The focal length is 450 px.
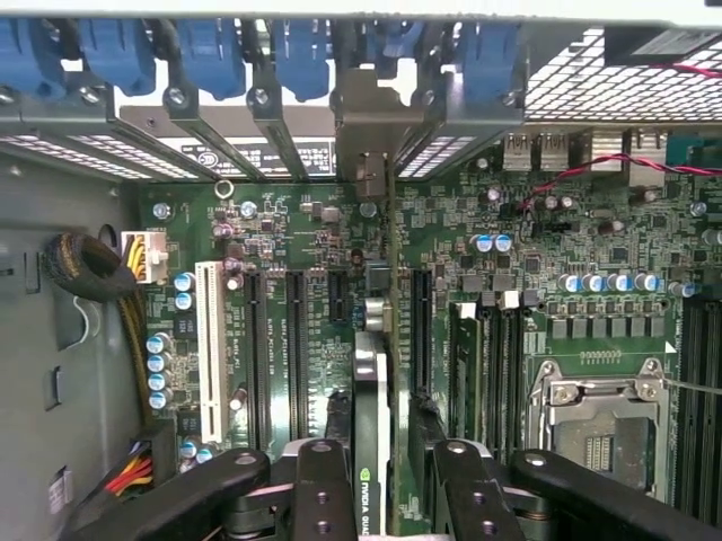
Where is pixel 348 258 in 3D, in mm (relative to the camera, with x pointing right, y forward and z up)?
(-6, 220, 8)

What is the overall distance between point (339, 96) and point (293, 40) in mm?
19

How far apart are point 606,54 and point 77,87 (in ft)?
0.396

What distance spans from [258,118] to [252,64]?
0.041 ft

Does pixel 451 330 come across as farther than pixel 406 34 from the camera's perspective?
Yes

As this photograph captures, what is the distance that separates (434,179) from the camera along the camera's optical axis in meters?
0.219

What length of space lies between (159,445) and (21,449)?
6.6cm

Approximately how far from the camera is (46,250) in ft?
0.505

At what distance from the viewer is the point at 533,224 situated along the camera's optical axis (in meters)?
0.221

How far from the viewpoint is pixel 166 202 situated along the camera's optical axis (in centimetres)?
21.4

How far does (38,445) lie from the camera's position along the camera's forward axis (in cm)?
15.2

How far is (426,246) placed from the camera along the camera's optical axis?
0.727 feet

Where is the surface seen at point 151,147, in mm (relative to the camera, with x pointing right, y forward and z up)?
(-66, 139, 41)

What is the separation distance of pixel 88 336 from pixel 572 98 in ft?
0.671

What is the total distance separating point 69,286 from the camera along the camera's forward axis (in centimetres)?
15.3

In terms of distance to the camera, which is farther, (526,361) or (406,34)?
(526,361)

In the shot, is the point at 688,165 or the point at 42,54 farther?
the point at 688,165

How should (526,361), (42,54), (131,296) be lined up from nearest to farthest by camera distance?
(42,54) < (131,296) < (526,361)

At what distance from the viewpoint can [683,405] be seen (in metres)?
0.232

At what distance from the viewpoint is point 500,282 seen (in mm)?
222

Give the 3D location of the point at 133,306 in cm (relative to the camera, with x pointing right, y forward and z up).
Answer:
(-10.7, 20.8, -1.4)

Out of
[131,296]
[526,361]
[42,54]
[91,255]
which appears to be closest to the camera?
[42,54]

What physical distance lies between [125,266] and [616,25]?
181 millimetres
